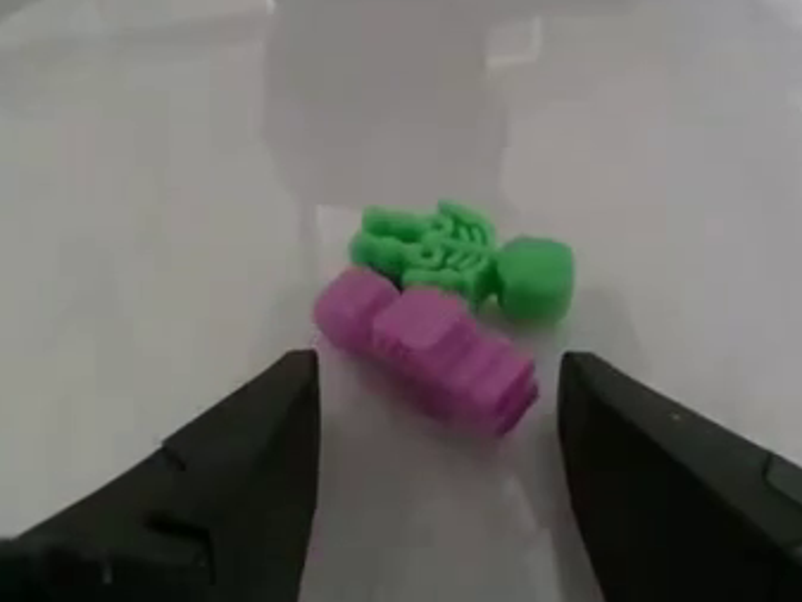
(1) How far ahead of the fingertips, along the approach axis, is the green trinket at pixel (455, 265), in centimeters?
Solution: 1.9 cm
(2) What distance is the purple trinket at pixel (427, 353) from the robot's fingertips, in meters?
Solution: 0.005 m
